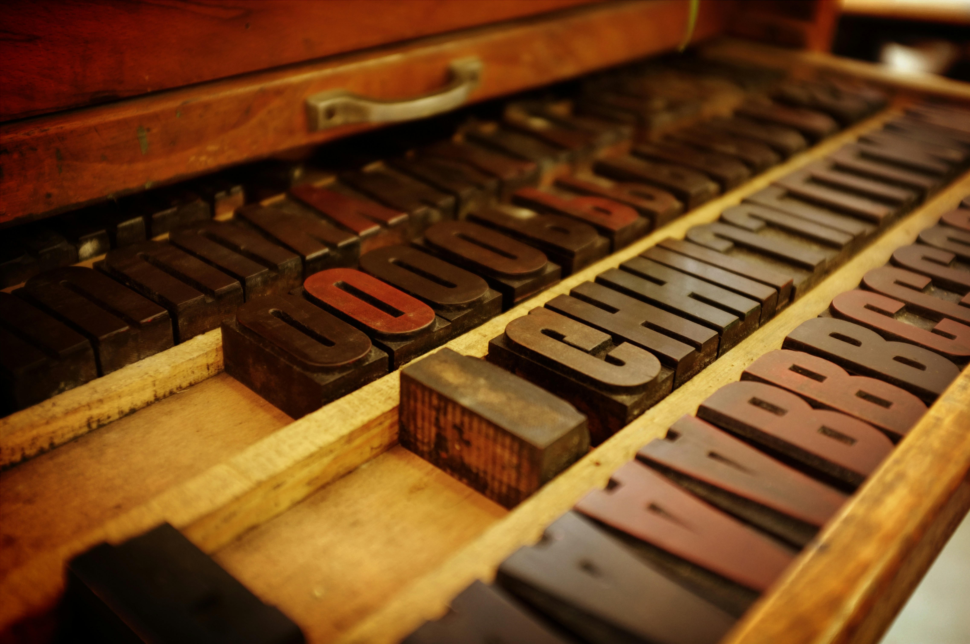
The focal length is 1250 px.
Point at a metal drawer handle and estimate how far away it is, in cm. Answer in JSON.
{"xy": [392, 110], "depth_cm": 53.2}
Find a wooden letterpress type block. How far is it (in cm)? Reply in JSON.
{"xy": [688, 536], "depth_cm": 35.3}
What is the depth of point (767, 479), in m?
0.375
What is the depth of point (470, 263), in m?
0.480
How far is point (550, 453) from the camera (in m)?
0.373
